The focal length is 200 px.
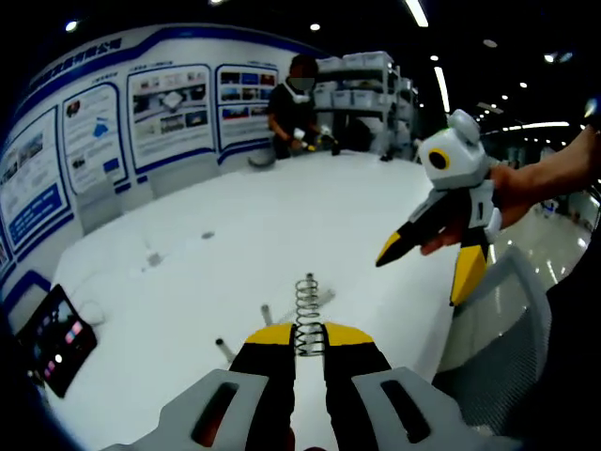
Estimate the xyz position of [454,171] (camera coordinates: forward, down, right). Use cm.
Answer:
(15.8, -6.1, 15.8)

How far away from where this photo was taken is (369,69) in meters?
1.667

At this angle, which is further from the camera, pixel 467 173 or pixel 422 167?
pixel 422 167

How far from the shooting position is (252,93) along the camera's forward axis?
2.008 m

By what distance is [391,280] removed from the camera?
359 millimetres

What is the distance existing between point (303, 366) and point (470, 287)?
0.223 meters

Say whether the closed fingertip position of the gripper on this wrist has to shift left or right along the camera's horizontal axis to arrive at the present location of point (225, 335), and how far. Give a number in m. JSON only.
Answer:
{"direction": "left", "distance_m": 0.124}

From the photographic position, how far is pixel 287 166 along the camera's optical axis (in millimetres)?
1182

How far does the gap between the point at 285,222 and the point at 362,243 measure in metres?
0.225

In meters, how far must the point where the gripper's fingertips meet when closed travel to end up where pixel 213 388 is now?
0.078

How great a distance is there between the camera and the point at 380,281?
358mm

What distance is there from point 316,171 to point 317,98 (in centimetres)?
205.9

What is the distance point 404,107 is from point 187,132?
3.236m

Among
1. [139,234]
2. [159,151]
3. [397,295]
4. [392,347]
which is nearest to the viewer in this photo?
[392,347]

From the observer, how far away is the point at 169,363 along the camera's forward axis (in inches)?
7.91

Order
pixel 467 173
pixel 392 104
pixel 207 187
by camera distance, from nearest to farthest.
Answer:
pixel 467 173 < pixel 207 187 < pixel 392 104

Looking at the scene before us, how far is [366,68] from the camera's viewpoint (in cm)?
164.4

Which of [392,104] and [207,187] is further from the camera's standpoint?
[392,104]

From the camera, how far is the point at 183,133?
162.7 cm

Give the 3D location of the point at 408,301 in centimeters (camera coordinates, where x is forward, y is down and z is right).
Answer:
(31.0, 12.8, 18.8)

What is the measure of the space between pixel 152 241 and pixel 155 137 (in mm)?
1652

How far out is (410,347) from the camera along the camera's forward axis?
0.231 m

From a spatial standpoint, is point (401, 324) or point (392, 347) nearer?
point (392, 347)

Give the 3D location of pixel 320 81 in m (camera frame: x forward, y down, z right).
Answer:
(2.431, -2.279, 0.259)

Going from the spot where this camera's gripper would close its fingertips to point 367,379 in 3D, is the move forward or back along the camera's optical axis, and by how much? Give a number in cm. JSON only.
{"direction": "back", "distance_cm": 6.4}

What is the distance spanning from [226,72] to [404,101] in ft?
9.055

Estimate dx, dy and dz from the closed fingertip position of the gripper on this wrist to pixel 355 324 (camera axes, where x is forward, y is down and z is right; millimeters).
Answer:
(166, 90, 78)
